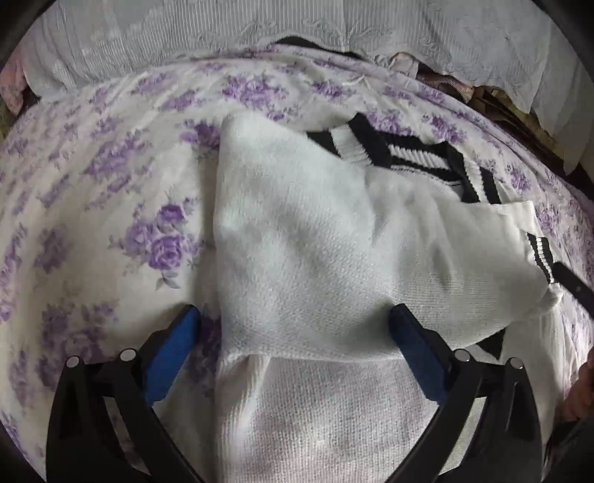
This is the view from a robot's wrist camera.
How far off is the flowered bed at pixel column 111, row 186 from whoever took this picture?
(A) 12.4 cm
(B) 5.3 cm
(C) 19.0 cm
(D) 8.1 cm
(A)
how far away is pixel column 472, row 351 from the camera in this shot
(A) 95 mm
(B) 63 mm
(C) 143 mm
(A)
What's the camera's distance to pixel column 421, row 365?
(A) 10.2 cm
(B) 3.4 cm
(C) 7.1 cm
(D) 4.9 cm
(C)
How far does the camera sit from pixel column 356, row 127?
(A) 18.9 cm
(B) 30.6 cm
(A)
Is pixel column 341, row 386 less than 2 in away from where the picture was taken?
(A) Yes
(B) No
(B)
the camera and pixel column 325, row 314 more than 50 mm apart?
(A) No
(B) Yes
(B)
